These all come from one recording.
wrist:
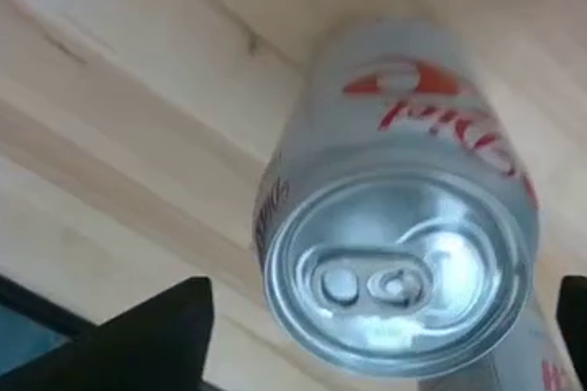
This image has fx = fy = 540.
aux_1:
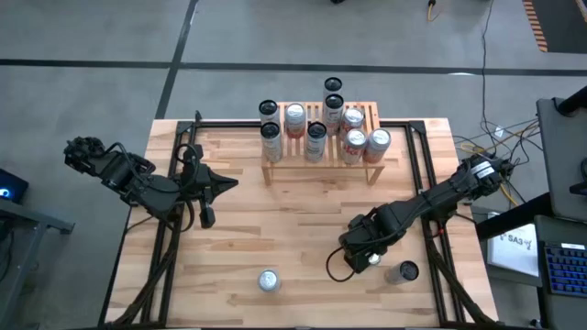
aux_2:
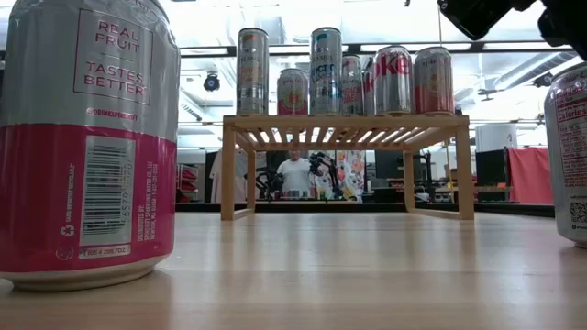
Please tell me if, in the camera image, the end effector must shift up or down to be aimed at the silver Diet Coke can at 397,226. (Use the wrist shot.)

Up.

